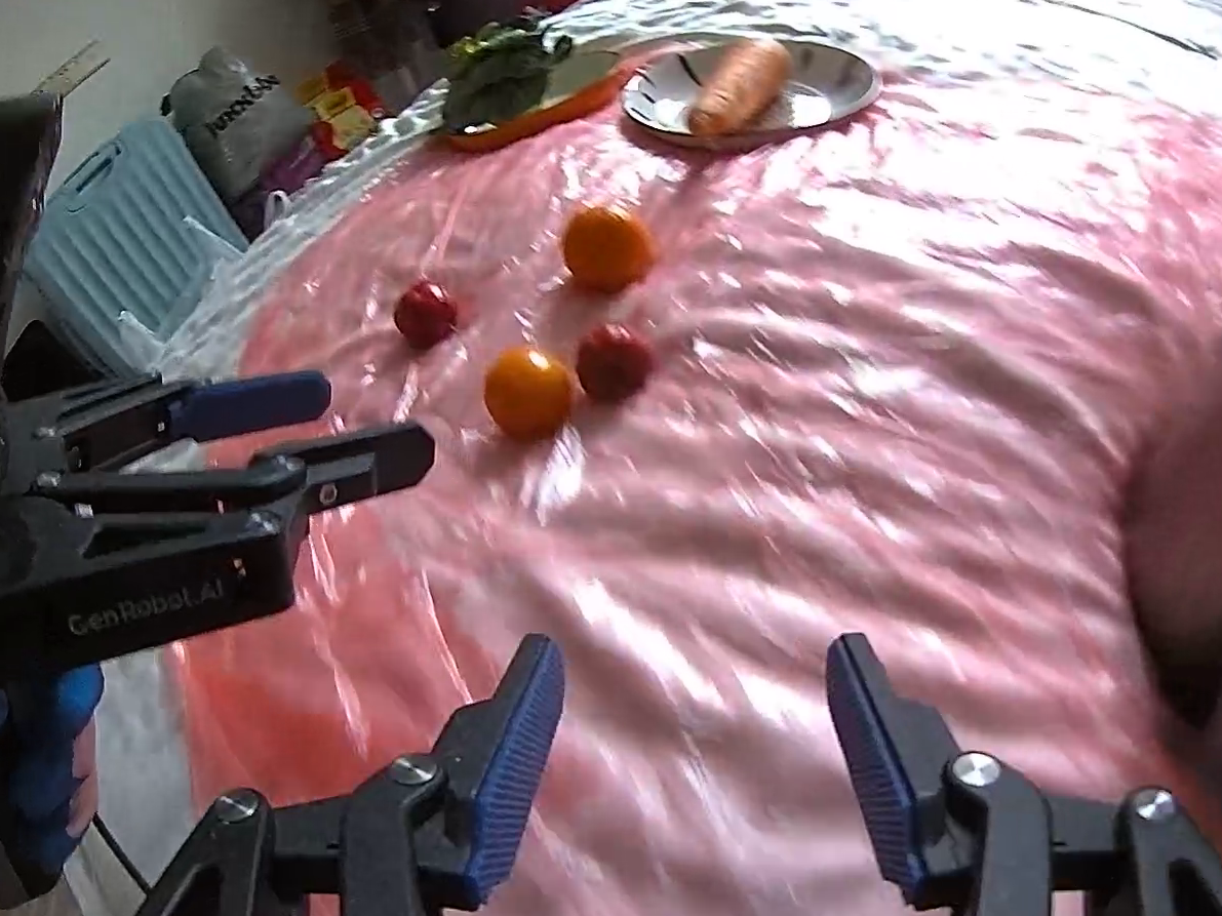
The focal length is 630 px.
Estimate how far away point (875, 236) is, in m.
0.283
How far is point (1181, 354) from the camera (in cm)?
22.6
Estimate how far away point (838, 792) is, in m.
0.158
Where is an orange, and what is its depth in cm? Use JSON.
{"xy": [606, 246], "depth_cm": 30.2}
